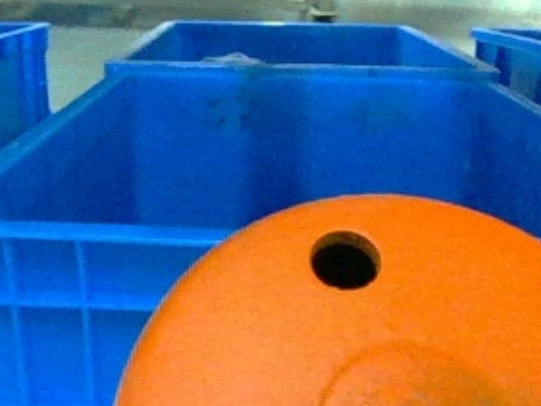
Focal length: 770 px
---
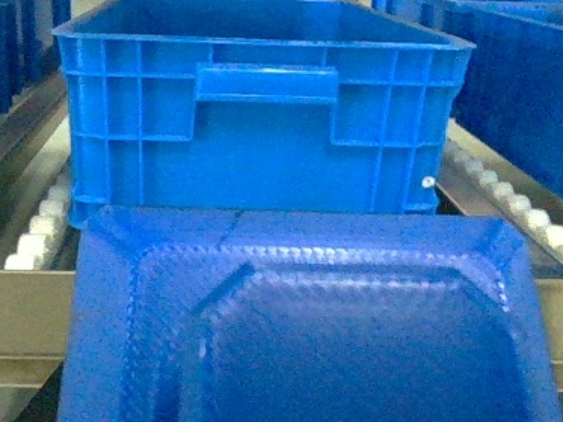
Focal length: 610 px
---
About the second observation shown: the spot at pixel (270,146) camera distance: 18.7 inches
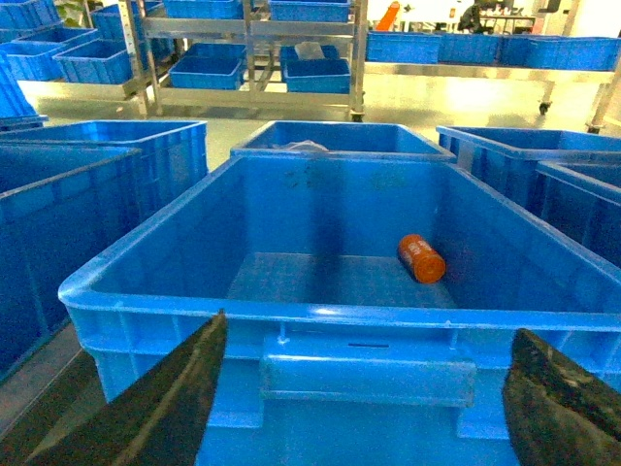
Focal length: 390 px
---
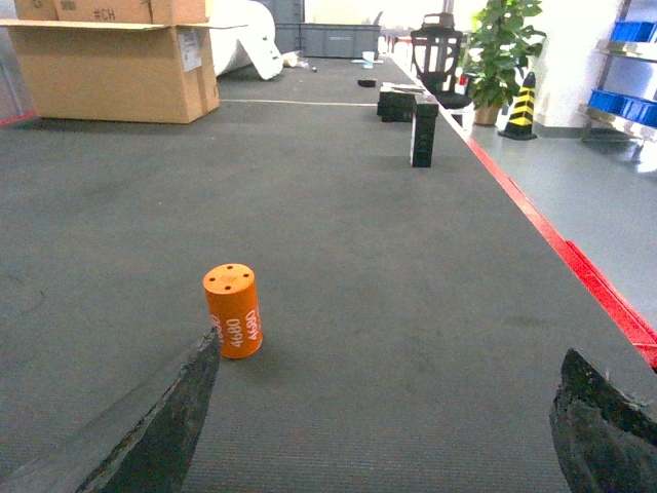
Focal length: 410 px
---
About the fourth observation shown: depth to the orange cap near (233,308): 14.1 inches
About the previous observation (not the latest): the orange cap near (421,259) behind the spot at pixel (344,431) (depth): 12.6 inches
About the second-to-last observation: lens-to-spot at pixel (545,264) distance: 11.7 inches
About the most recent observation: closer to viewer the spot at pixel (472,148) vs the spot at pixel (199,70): the spot at pixel (472,148)
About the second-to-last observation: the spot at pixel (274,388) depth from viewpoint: 7.6 inches
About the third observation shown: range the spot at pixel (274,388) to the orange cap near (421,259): 15.3 inches
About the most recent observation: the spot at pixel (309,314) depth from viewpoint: 17.6 inches
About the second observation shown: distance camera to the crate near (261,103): 18.0 inches
